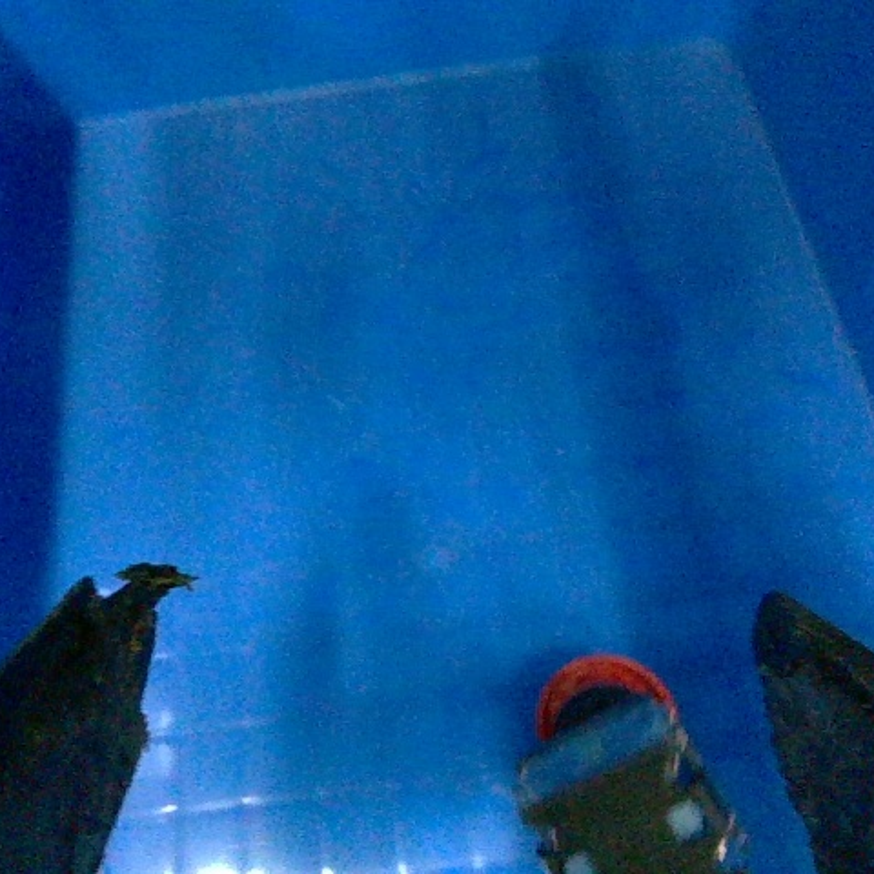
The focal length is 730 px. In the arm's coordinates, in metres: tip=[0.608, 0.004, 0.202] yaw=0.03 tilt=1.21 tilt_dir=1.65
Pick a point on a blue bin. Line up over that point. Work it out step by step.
Blue bin: pixel (361, 366)
Where the gripper would land: (474, 831)
Gap right in the image: about -0.033 m
Gap up in the image: about 0.153 m
Image right, in the arm's axes = (cos(yaw), sin(yaw)) = (cos(0.03), sin(0.03)) = (1.000, 0.030)
Image up, in the arm's axes = (-sin(yaw), cos(yaw)) = (-0.030, 1.000)
Move = gap right * image right + gap up * image up = -0.033 * (1.000, 0.030) + 0.153 * (-0.030, 1.000) = (-0.038, 0.152) m
Goal = tip + move = (0.608, 0.004) + (-0.038, 0.152) = (0.570, 0.156) m
Distance to move = sqrt((-0.038)^2 + 0.152^2) = 0.157 m
Lined up to begin with (within 0.02 m)? 0.157 >= 0.02, so no
